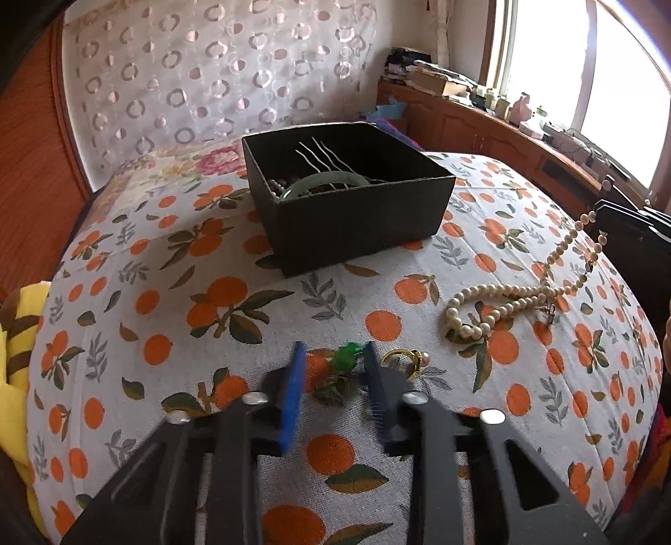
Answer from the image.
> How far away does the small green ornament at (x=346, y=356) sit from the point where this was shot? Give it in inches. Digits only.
4.8
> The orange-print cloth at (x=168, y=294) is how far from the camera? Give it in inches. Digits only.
5.9
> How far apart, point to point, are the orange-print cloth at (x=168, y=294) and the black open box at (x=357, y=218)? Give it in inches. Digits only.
5.3
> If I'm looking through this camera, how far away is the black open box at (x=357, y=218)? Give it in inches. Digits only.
5.8
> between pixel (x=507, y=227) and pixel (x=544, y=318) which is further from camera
pixel (x=507, y=227)
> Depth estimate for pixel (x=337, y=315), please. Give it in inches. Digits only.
5.8
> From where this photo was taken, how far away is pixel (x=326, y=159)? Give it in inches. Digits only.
9.0
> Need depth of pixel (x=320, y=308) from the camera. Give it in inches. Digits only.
5.9
